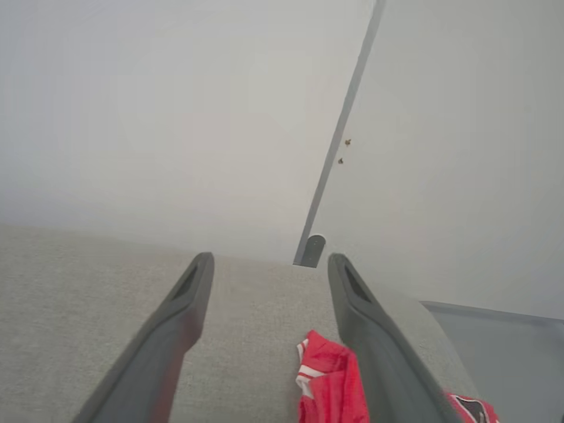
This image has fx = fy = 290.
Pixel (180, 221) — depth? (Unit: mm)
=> 552
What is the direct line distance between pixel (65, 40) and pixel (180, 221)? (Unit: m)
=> 0.328
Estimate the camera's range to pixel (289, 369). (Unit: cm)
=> 27.7
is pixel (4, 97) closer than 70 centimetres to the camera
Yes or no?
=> yes
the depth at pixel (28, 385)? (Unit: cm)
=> 20.5
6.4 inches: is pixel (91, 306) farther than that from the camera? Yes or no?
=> yes
